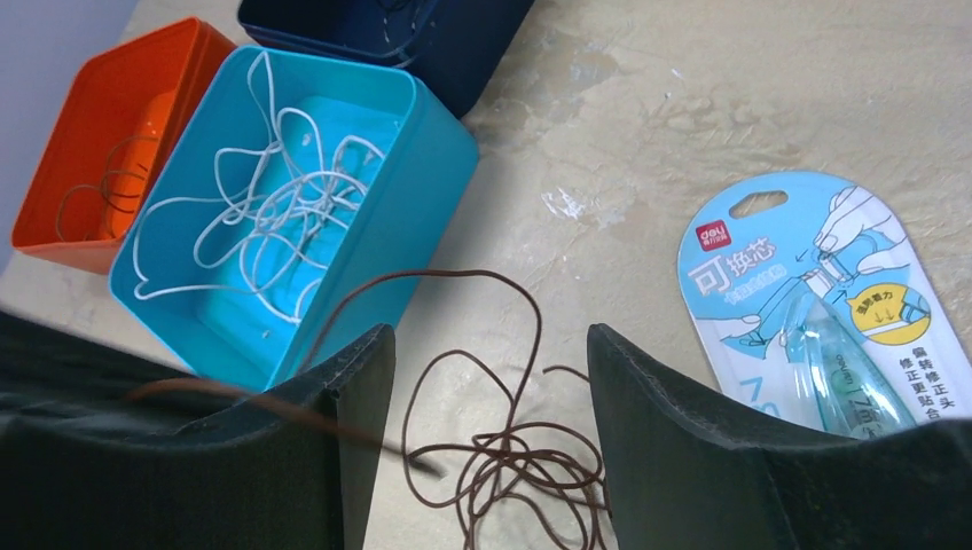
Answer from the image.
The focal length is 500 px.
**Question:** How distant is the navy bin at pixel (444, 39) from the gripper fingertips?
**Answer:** 7.1 in.

